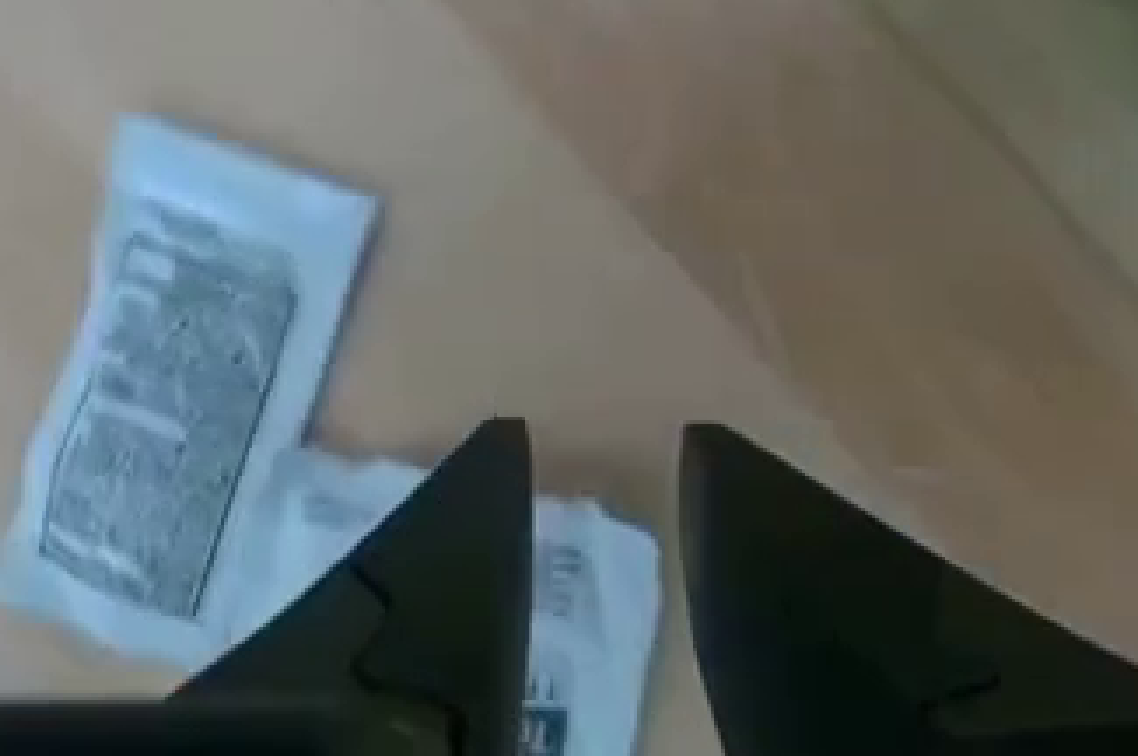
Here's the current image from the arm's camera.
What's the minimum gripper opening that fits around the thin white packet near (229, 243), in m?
0.03 m

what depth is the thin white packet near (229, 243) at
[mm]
136 mm

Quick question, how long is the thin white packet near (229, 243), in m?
0.06 m

